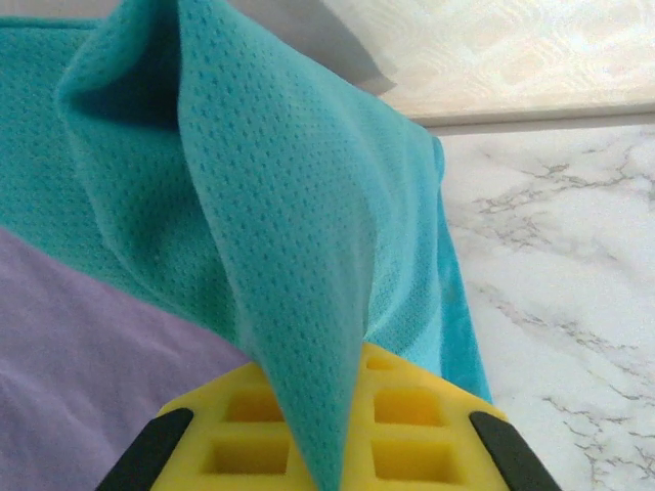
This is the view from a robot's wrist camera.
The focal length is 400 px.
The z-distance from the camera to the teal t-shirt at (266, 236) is 55 mm.
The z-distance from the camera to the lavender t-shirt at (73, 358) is 185 mm.
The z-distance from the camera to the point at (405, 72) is 242 mm.
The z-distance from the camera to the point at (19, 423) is 179 mm.
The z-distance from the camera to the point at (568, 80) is 253 mm.
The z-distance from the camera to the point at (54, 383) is 182 mm.
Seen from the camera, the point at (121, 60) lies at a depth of 58 mm.
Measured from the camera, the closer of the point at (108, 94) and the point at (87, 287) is the point at (108, 94).
